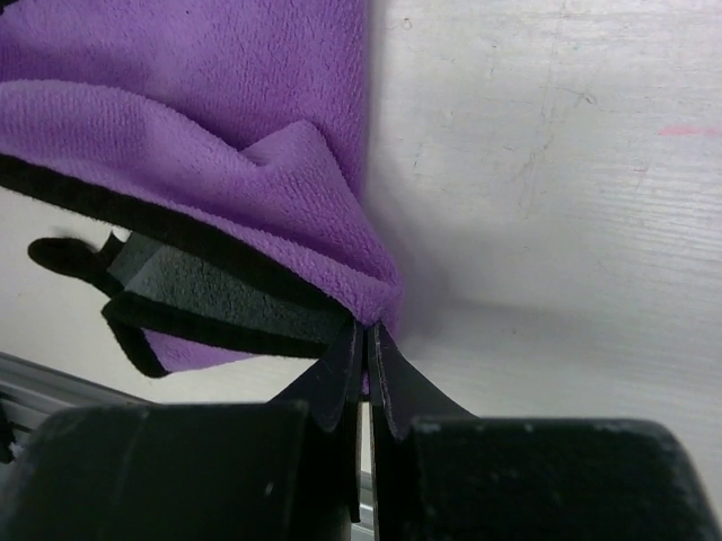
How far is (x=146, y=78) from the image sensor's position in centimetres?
17.2

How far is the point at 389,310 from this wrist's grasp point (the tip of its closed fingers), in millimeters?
11

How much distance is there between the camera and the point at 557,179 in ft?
0.459

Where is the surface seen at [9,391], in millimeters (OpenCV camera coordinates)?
(-273, 87, 332)

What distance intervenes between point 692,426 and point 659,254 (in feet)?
0.220

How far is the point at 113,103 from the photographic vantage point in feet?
0.479

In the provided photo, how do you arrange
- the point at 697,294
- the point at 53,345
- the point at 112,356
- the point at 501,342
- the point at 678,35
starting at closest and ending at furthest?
the point at 678,35, the point at 697,294, the point at 501,342, the point at 112,356, the point at 53,345

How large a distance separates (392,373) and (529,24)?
0.351ft

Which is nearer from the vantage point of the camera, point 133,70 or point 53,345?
point 133,70

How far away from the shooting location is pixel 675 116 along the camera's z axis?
0.123m

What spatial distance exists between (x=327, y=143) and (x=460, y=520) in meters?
0.142

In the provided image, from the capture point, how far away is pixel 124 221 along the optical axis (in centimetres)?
13.9

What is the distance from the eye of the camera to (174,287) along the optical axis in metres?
0.165

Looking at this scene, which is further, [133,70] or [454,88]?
[133,70]

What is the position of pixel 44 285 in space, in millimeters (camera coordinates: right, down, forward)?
(-197, 5, 266)

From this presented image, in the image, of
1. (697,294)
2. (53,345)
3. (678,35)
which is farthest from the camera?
(53,345)

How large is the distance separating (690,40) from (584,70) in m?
0.025

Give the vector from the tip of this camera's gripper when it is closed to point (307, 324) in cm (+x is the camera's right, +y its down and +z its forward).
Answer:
(-2.0, -0.2, 0.6)

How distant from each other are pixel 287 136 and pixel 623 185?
0.108 metres

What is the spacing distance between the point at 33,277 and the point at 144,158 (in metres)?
0.181

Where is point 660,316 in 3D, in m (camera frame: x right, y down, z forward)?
(0.096, 0.013, 0.145)

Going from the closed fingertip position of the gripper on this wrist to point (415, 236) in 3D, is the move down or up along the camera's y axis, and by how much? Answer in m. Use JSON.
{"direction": "up", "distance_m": 0.033}

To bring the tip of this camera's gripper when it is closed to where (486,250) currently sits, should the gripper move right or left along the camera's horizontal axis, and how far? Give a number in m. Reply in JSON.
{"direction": "right", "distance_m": 0.043}

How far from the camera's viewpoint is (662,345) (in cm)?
14.8

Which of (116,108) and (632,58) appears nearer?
(632,58)

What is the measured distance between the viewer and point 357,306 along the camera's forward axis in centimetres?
13.5

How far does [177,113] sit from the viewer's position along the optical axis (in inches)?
6.08
